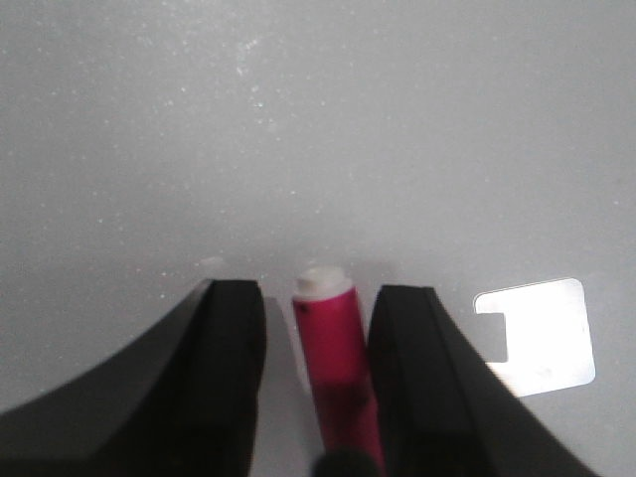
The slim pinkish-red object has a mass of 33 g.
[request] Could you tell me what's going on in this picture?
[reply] Two dark gripper fingers reach in from the bottom, with a slim deep-pink object with a pale tip between them. They are over a mostly bare grey surface, and a flat white piece with a notch in one side lies off to the right.
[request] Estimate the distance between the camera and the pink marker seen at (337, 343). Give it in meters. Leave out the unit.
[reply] 0.110
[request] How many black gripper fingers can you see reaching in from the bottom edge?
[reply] There are two black gripper fingers.
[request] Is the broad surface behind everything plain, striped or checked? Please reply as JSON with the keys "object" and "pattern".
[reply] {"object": "broad surface", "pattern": "plain"}
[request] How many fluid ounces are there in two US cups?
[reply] Two US cups hold 16 US fluid ounces.
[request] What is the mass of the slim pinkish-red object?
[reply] It's 33 g.
